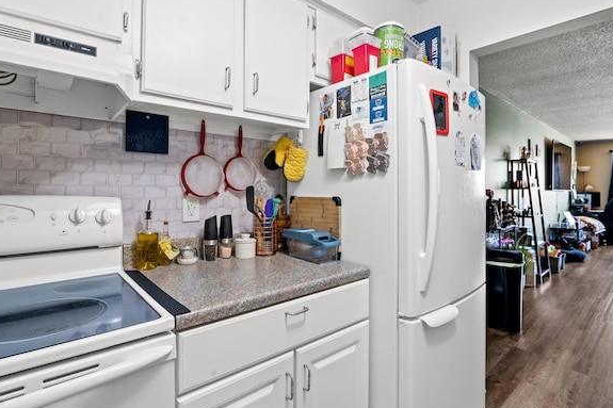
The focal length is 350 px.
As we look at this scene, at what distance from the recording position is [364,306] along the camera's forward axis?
1.44m

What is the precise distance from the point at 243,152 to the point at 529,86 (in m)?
3.86

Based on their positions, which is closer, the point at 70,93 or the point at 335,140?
the point at 70,93

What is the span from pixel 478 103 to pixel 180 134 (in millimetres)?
1441

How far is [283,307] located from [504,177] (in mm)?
4446

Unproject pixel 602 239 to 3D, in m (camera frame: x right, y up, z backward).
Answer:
(7.04, -0.83, -8.14)

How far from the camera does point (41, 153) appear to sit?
1.27 metres

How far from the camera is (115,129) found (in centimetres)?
143

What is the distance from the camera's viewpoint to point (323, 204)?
166 centimetres

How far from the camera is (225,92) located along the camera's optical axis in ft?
4.51

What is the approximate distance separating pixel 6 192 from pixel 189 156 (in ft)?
2.19

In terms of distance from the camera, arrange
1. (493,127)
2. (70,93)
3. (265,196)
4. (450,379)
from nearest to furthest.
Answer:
(70,93)
(450,379)
(265,196)
(493,127)

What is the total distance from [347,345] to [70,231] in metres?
1.09

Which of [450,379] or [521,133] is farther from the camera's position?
[521,133]

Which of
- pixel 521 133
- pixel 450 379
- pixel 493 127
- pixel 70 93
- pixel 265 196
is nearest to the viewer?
pixel 70 93

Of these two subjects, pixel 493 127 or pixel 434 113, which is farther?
pixel 493 127

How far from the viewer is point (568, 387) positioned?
87.1 inches

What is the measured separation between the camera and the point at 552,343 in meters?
2.84

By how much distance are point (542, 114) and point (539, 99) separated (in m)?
1.19

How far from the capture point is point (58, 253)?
3.88 feet

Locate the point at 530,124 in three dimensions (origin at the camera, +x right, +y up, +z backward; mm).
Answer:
(3702, 1325, -5646)

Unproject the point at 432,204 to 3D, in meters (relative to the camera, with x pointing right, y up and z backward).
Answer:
(0.49, 0.00, -1.34)

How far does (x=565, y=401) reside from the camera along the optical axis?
2.07 meters
